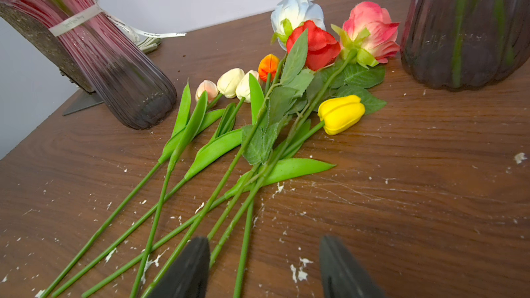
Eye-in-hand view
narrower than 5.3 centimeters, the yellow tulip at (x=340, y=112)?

yes

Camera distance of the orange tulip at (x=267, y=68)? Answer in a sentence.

It's 31.5 centimeters away.

